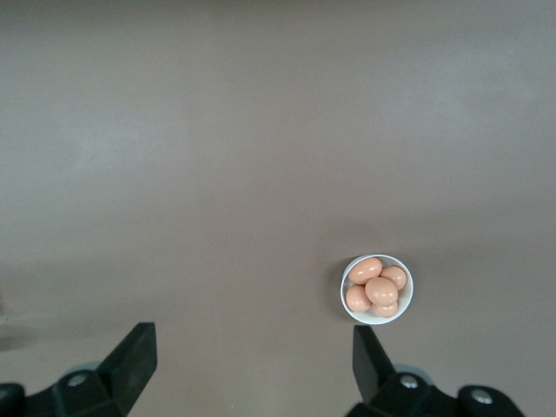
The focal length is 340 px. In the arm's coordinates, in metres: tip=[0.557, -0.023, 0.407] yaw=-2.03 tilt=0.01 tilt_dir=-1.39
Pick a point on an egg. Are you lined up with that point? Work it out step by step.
Egg: pixel (366, 269)
Going straight down, the gripper lands at: (269, 218)
Offset right in the picture ≈ 0.156 m
Offset up in the picture ≈ -0.081 m
Picture right, in the arm's axes = (cos(yaw), sin(yaw)) = (cos(-2.03), sin(-2.03)) = (-0.443, -0.896)
Picture up, in the arm's axes = (-sin(yaw), cos(yaw)) = (0.896, -0.443)
Move = offset right × picture right + offset up × picture up = 0.156 × (-0.443, -0.896) + (-0.081) × (0.896, -0.443) = (-0.142, -0.104) m
New position = tip + move = (0.557, -0.023) + (-0.142, -0.104) = (0.415, -0.127) m
Distance to move = √((-0.142)² + (-0.104)²) = 0.176 m
Lined up (within 0.02 m)? 0.176 ≥ 0.02, so no
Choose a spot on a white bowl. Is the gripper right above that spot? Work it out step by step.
White bowl: pixel (367, 317)
Going straight down, the gripper lands at: (269, 218)
Offset right in the picture ≈ 0.160 m
Offset up in the picture ≈ -0.162 m
Picture right, in the arm's axes = (cos(yaw), sin(yaw)) = (cos(-2.03), sin(-2.03)) = (-0.443, -0.896)
Picture up, in the arm's axes = (-sin(yaw), cos(yaw)) = (0.896, -0.443)
Move = offset right × picture right + offset up × picture up = 0.160 × (-0.443, -0.896) + (-0.162) × (0.896, -0.443) = (-0.216, -0.072) m
New position = tip + move = (0.557, -0.023) + (-0.216, -0.072) = (0.341, -0.095) m
Distance to move = √((-0.216)² + (-0.072)²) = 0.228 m
Lined up (within 0.02 m)? 0.228 ≥ 0.02, so no
